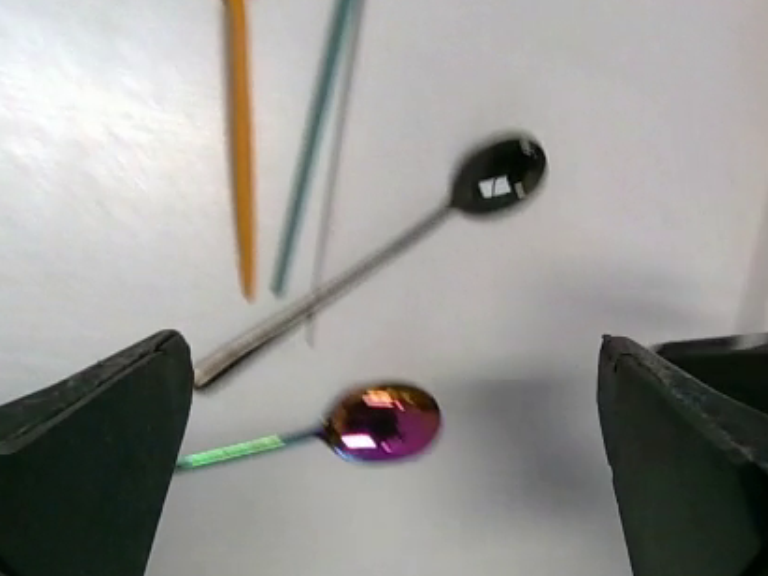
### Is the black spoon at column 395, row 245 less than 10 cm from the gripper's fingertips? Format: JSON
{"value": false}

